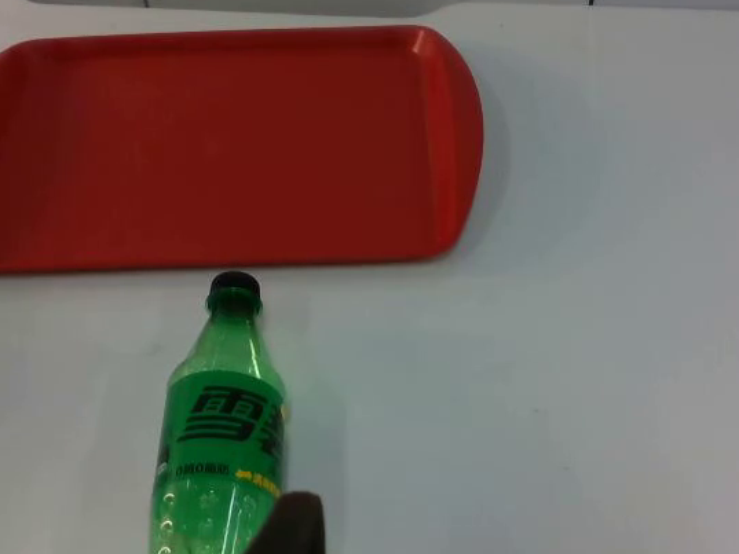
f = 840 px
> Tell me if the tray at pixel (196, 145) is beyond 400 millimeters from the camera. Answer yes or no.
yes
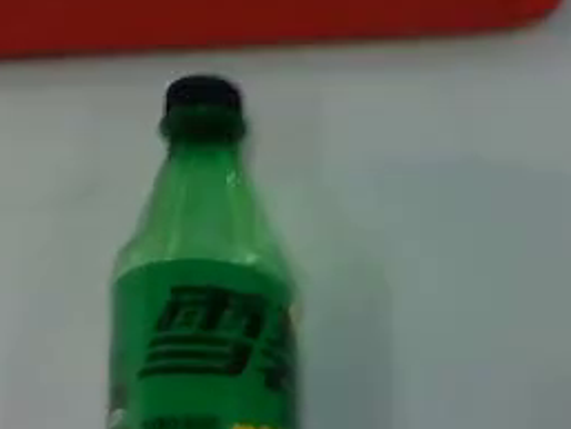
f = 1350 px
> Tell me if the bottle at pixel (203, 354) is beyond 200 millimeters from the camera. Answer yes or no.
yes
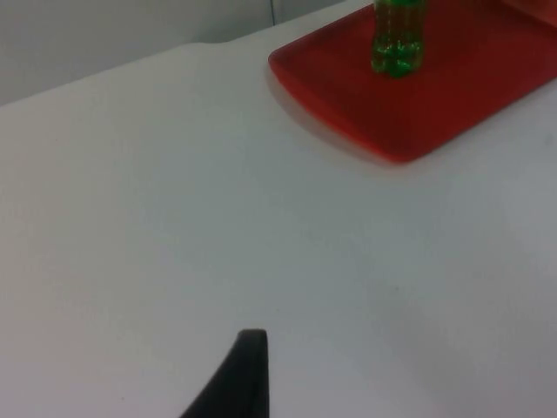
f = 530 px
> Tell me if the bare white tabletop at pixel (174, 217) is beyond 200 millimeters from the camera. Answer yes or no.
yes
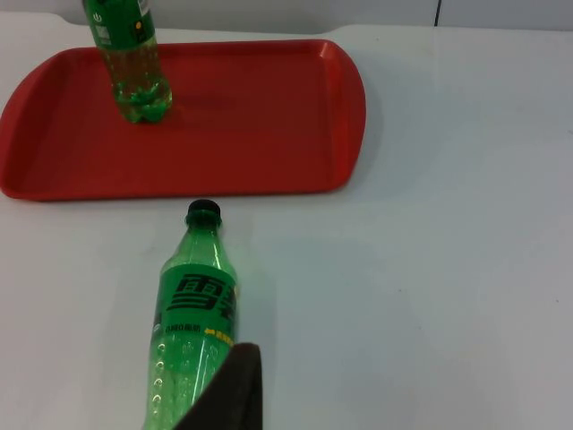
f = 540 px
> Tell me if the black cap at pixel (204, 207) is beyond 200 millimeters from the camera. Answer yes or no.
yes
